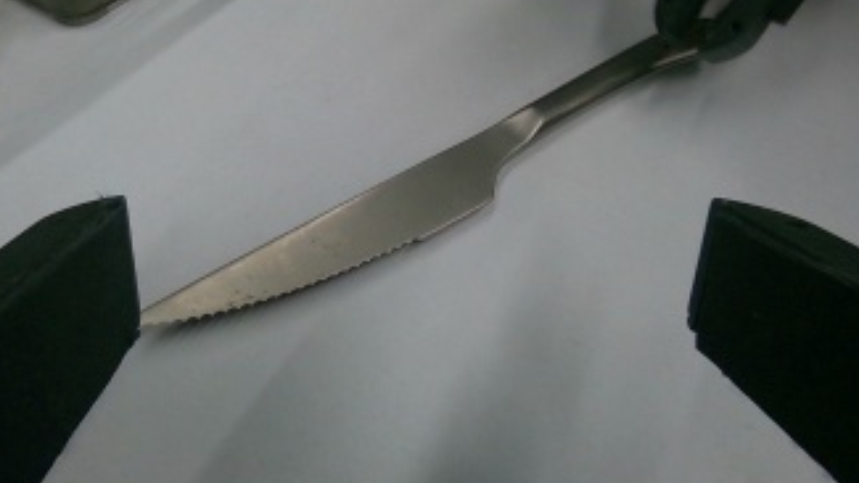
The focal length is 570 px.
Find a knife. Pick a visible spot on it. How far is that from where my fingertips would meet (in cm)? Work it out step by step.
Where the fingertips would meet: at (414, 212), depth ≈ 11.2 cm
Knife: at (397, 212), depth ≈ 15.3 cm
Forward = object depth − fingertip depth = 15.3 − 11.2 = 4.1 cm
Right of the fingertips ≈ -0.1 cm
Down from the fingertips ≈ 0.2 cm
Distance = √(forward² + right² + down²) = √(4.1² + (-0.1)² + 0.2²) = 4.1 cm
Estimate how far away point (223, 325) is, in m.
0.130
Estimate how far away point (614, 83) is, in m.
0.189
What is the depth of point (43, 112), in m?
0.173
